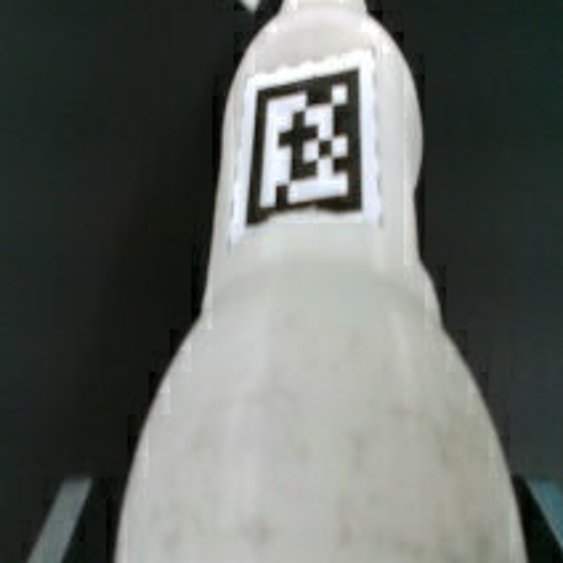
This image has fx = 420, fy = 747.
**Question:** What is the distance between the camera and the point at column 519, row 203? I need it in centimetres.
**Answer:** approx. 14.5 cm

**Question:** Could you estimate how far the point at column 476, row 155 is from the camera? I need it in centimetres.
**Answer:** approx. 14.7 cm

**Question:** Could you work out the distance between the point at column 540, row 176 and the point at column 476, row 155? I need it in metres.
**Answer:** approx. 0.025 m

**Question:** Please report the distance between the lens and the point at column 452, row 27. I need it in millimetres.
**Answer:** approx. 160 mm

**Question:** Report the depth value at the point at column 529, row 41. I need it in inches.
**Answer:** approx. 6.6 in

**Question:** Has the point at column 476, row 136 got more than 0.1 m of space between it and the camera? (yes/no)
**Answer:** yes

